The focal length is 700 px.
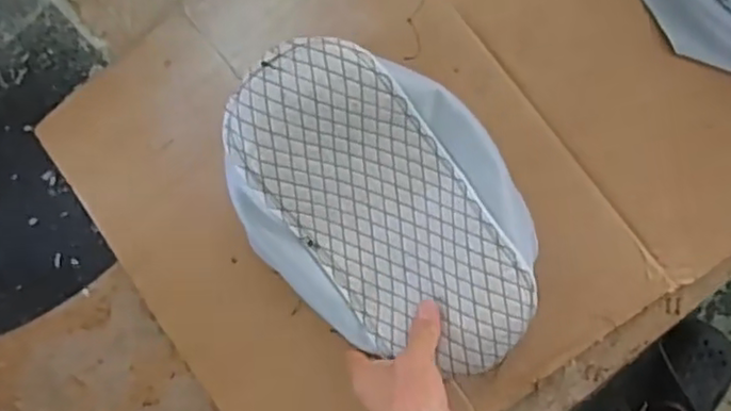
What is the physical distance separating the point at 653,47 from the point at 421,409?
0.382 metres

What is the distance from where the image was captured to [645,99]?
2.062 feet

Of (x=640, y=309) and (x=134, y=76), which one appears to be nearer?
(x=640, y=309)

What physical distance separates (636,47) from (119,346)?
0.569 meters

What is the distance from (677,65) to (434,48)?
0.219 meters

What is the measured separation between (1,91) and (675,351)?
112.4 centimetres

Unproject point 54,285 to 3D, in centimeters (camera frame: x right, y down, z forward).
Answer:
(-31.3, 8.1, 70.2)

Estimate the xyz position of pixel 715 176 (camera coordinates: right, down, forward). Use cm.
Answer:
(31.2, -2.6, 62.0)

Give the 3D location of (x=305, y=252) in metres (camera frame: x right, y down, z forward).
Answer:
(-0.053, 0.041, 0.609)

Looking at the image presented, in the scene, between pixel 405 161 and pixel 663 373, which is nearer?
pixel 405 161

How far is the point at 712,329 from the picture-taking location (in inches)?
49.41

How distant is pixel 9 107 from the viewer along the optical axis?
732mm

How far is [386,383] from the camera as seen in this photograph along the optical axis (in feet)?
1.782

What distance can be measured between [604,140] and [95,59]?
0.517 metres

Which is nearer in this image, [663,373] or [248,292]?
[248,292]

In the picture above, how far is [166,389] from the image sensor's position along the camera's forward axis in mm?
686

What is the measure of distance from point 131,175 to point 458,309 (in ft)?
1.152

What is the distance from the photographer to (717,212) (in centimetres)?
61.8

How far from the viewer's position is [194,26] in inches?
27.75

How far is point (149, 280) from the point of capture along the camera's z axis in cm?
68.4

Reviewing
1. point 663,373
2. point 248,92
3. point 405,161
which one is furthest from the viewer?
point 663,373

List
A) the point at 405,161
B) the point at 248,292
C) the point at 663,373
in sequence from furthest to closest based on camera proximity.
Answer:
1. the point at 663,373
2. the point at 248,292
3. the point at 405,161

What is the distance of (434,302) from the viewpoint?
586 mm
